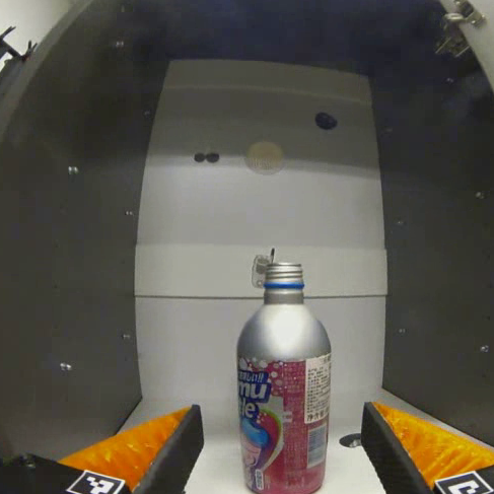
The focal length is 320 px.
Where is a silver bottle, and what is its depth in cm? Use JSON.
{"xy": [283, 395], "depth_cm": 18.1}
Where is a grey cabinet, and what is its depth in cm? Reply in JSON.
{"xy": [51, 253], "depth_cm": 17.5}
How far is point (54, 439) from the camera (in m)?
0.139
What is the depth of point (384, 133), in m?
0.434
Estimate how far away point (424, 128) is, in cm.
33.2
